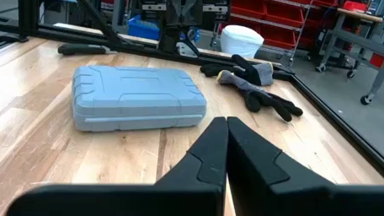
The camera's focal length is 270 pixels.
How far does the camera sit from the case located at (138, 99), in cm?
About 38 centimetres.
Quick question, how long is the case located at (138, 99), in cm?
About 18 centimetres.
